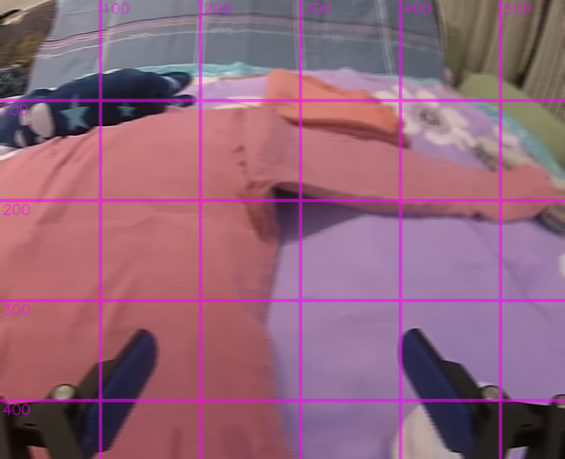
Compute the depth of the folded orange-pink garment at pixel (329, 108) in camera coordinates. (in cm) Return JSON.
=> {"value_cm": 36.6}
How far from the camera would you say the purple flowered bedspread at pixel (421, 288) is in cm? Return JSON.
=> {"value_cm": 18.4}
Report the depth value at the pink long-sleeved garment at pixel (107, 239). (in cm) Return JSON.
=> {"value_cm": 20.1}
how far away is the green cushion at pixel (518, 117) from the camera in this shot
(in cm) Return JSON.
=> {"value_cm": 68.4}
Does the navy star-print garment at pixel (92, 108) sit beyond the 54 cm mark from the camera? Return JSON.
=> {"value": false}
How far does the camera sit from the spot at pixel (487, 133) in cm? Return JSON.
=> {"value_cm": 54.0}
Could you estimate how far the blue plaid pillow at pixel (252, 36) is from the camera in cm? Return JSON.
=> {"value_cm": 78.2}
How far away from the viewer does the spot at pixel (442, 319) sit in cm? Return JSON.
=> {"value_cm": 16.6}
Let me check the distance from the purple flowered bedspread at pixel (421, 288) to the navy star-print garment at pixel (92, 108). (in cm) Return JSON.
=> {"value_cm": 45.6}
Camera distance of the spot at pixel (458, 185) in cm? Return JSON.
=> {"value_cm": 26.2}
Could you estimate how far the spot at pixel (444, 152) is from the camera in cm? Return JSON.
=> {"value_cm": 43.6}
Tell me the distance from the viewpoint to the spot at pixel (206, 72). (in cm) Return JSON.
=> {"value_cm": 73.3}
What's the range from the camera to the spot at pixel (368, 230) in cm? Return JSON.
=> {"value_cm": 22.1}
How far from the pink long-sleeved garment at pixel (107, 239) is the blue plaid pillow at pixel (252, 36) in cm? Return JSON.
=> {"value_cm": 84.0}
